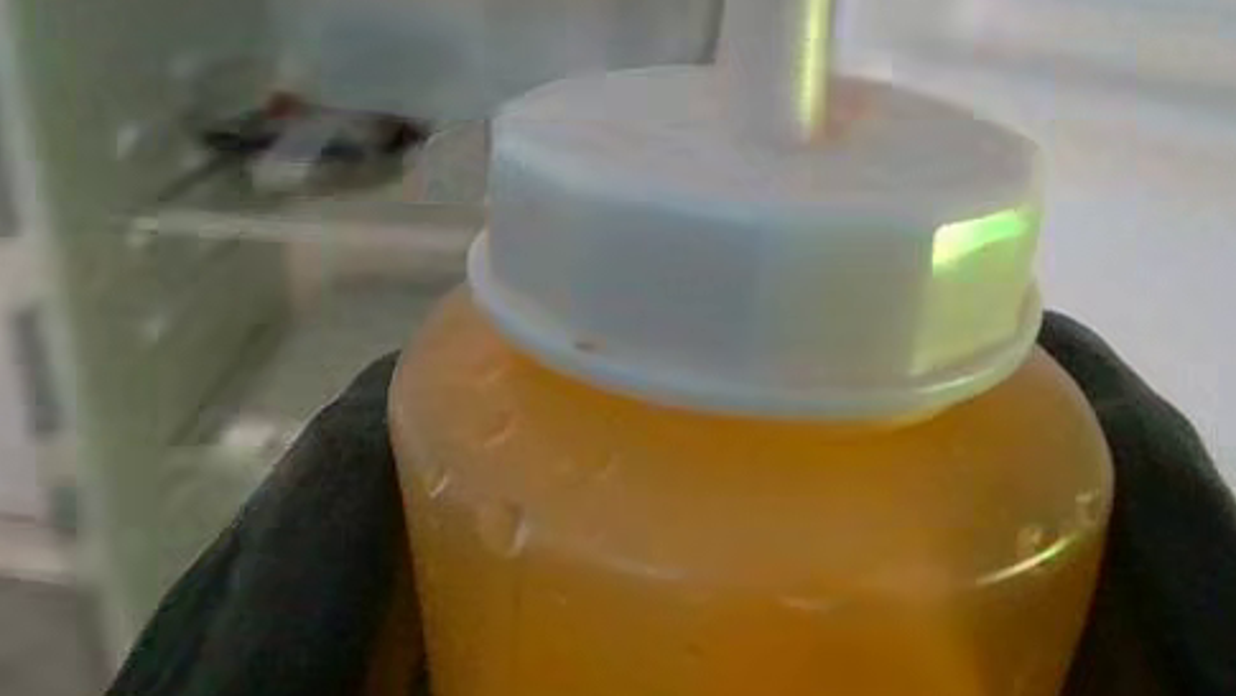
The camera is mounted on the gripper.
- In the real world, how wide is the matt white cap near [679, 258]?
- 1.6 cm
